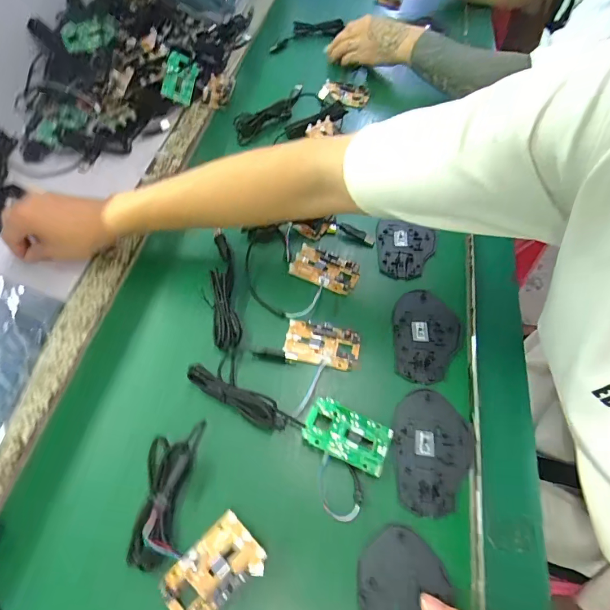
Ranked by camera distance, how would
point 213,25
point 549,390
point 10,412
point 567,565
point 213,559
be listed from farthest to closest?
point 213,25 → point 549,390 → point 567,565 → point 10,412 → point 213,559

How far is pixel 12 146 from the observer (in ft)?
1.995

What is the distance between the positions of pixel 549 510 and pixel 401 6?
975 millimetres

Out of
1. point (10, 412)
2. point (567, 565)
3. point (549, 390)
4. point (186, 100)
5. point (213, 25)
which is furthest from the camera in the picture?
point (213, 25)

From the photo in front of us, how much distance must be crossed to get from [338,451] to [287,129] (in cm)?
48.3

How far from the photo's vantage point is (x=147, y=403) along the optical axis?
0.467 metres

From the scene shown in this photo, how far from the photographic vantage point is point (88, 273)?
0.469m

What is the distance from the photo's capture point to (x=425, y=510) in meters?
0.340

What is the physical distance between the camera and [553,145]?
0.773ft

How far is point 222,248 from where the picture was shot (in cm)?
48.0

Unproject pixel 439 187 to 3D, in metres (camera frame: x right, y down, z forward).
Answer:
(0.101, -0.088, 0.292)

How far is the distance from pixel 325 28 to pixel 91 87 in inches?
18.26

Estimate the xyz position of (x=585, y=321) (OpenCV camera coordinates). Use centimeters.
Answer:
(20.5, 1.2, 28.3)

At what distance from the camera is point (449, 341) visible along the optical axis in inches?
16.62

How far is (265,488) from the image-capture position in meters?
0.383

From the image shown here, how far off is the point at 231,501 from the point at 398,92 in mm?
696

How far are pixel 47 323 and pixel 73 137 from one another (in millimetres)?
333

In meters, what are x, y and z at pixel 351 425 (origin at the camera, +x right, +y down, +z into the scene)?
(0.044, 0.113, 0.365)

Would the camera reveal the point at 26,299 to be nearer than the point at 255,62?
Yes

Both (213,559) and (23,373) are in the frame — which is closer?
(213,559)

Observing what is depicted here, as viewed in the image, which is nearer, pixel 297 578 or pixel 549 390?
pixel 297 578

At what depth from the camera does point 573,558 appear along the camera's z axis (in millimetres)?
432

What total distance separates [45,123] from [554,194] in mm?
709
